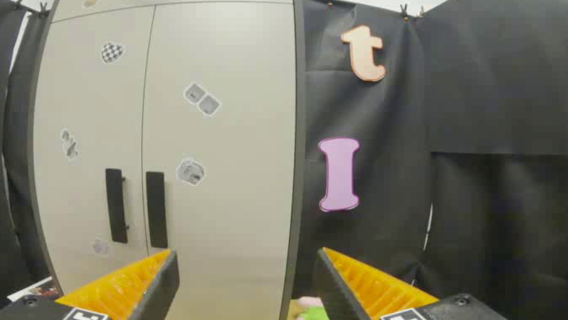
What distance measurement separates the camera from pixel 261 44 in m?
0.464

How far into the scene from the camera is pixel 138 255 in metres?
0.452

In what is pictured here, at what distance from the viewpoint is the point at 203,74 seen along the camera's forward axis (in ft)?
1.479

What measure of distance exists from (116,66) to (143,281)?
1.642ft

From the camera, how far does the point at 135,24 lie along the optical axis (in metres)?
0.423

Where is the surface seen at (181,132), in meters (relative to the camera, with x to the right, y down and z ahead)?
(-0.180, -0.055, 0.451)

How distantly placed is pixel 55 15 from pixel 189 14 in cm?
32.8

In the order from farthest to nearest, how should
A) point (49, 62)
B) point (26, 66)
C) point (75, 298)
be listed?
point (26, 66) > point (49, 62) > point (75, 298)

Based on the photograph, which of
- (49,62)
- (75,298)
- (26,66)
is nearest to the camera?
(75,298)

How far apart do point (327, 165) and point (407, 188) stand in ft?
1.222

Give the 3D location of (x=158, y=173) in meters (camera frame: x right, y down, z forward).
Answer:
(-0.223, 0.030, 0.443)

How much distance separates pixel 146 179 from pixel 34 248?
1.126 metres

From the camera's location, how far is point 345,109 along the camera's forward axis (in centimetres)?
104.4

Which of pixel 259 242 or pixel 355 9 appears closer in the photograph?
pixel 259 242

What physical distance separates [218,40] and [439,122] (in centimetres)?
93.9

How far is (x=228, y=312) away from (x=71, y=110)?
58.7cm

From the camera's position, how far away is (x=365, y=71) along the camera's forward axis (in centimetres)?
105.8

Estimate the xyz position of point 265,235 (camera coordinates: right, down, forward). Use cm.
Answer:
(-3.2, 16.1, 49.0)

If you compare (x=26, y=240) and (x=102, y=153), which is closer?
(x=102, y=153)

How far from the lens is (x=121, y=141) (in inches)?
17.16

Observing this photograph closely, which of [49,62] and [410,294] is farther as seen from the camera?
[49,62]

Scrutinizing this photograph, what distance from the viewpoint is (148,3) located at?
42.1cm

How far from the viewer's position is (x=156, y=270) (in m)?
0.111
